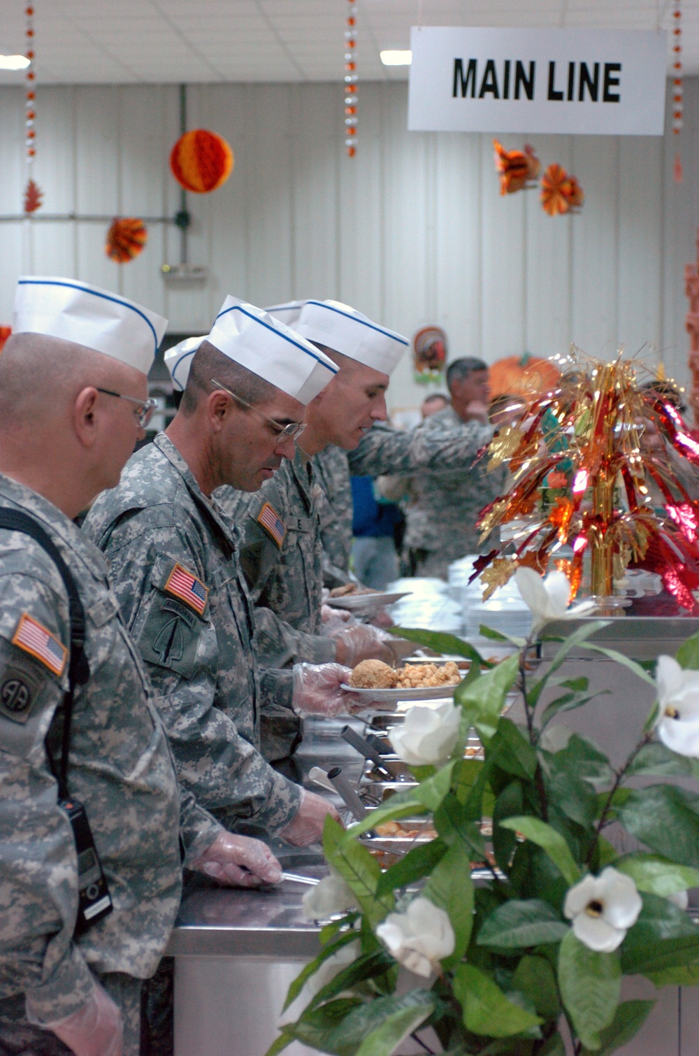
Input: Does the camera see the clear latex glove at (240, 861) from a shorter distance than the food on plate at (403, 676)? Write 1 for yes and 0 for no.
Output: 1
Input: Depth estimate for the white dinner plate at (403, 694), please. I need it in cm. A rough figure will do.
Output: roughly 348 cm
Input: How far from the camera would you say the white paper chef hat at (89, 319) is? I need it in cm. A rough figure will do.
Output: roughly 258 cm
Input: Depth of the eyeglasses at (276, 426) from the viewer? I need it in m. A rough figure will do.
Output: roughly 3.18 m
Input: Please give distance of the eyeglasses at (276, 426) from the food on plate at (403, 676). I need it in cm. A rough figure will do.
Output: roughly 70 cm
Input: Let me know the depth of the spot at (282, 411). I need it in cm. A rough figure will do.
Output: roughly 320 cm
